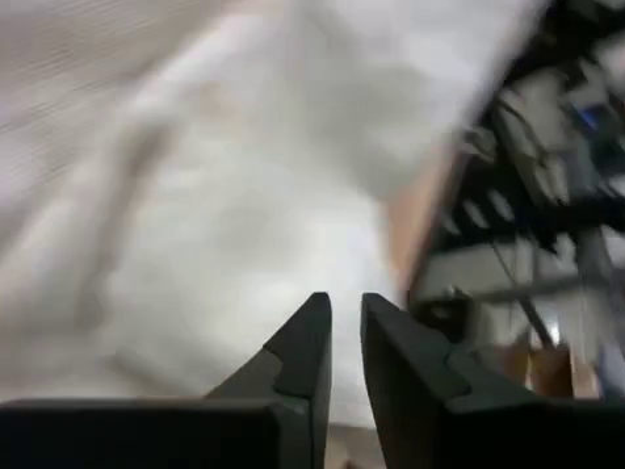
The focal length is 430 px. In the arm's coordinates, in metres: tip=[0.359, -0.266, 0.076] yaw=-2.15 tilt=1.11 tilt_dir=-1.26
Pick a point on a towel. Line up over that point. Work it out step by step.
Towel: at (147, 167)
Where the gripper would land: (191, 339)
Gap right in the image ~ -0.024 m
Gap up in the image ~ 0.059 m
Image right, in the arm's axes = (cos(yaw), sin(yaw)) = (cos(-2.15), sin(-2.15)) = (-0.547, -0.837)
Image up, in the arm's axes = (-sin(yaw), cos(yaw)) = (0.837, -0.547)
Move = gap right * image right + gap up * image up = -0.024 * (-0.547, -0.837) + 0.059 * (0.837, -0.547) = (0.063, -0.012) m
New position = tip + move = (0.359, -0.266) + (0.063, -0.012) = (0.422, -0.278) m
Length of the move = sqrt(0.063**2 + (-0.012)**2) = 0.064 m
Lined up before moving (within 0.02 m)? 0.064 >= 0.02, so no
